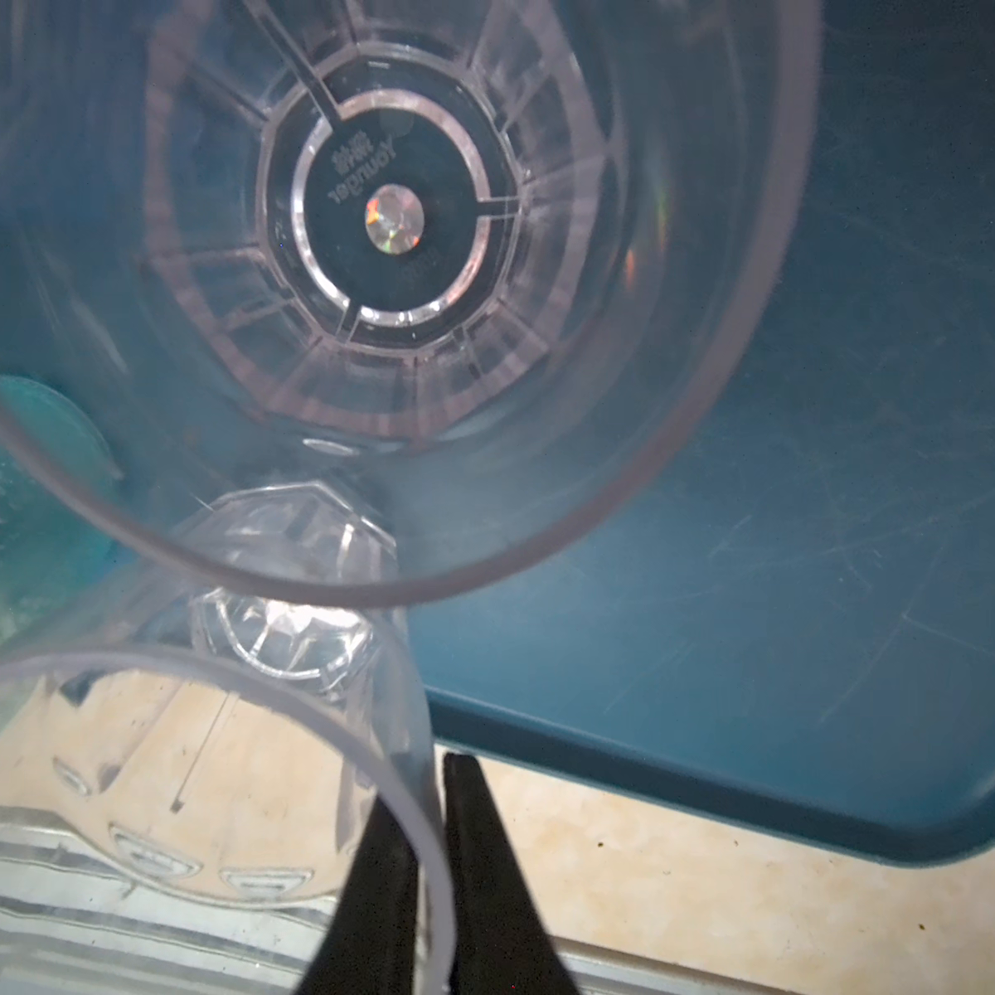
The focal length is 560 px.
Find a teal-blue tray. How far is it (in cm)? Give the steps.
Location: (831, 516)
Endpoints: (814, 148), (814, 845)
Apparent size = 845 - 148 = 697 px
Actual size ≈ 21.2 cm
Depth = focal length × actual size / apparent size = 560 × 21.2 / 697 = 17.0 cm
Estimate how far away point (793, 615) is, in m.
0.173
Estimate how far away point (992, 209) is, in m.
0.134
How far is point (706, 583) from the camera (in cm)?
16.9
